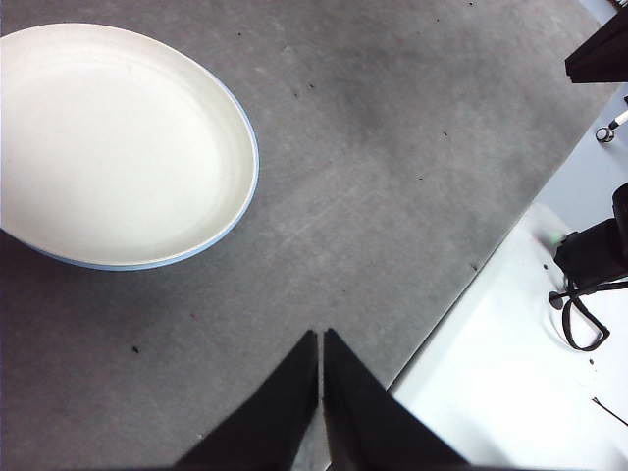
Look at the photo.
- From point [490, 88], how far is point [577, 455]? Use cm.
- 42.9 cm.
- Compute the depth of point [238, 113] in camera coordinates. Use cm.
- 36.3 cm.
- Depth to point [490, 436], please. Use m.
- 0.379 m.
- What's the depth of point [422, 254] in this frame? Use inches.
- 17.0 in.
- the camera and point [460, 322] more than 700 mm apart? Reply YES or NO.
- NO.
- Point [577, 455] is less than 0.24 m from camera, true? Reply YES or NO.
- NO.
